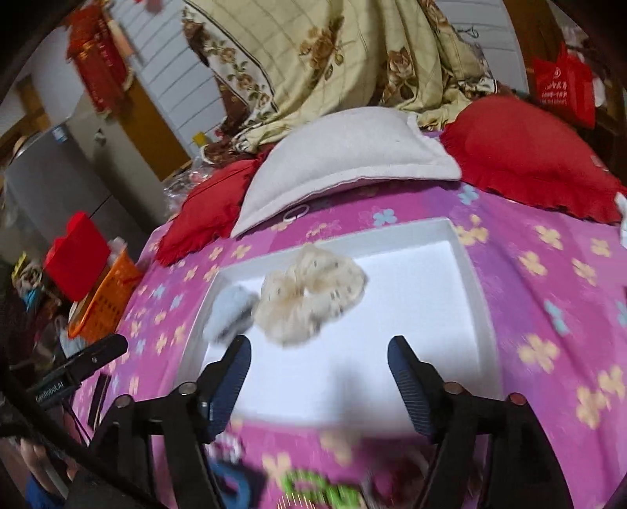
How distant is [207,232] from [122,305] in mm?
343

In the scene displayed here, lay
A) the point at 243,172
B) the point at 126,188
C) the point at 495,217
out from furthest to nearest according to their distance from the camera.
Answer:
the point at 126,188, the point at 243,172, the point at 495,217

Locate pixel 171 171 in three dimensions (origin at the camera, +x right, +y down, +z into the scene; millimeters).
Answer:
(-868, -642, 1156)

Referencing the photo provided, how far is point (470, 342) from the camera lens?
6.98 inches

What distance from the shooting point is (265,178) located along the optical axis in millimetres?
420

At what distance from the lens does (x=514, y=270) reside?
0.617 feet

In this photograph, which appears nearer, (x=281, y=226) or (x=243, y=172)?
(x=281, y=226)

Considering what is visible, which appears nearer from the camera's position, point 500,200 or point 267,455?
point 267,455

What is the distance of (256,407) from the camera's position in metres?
0.221

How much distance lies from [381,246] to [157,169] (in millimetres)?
1504

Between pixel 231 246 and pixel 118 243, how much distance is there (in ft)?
1.314

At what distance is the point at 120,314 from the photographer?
19.87 inches

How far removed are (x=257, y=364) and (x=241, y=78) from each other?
39.54 inches

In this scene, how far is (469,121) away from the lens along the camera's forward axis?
0.302 metres

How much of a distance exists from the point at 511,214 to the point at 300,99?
798 millimetres

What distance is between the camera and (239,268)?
34.9 centimetres

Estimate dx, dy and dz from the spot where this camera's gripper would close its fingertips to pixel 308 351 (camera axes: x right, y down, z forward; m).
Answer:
(-0.009, 0.039, 0.111)

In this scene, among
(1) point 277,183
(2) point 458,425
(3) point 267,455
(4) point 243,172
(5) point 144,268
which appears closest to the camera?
(2) point 458,425

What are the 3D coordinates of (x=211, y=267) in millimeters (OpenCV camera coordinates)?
(-208, -22, 449)

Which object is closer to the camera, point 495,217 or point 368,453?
point 368,453

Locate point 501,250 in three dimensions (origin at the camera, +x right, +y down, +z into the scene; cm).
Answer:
(20.4, -3.0, 20.7)

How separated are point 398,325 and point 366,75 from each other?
2.503 ft

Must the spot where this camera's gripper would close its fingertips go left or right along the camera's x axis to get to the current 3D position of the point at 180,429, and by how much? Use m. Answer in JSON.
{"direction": "left", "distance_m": 0.042}

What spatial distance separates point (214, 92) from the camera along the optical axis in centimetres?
82.0

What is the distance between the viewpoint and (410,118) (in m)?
0.456

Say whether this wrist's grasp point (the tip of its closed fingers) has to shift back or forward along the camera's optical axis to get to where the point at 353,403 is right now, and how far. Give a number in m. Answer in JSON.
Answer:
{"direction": "forward", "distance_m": 0.060}

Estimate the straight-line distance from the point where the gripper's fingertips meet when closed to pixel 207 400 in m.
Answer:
0.072
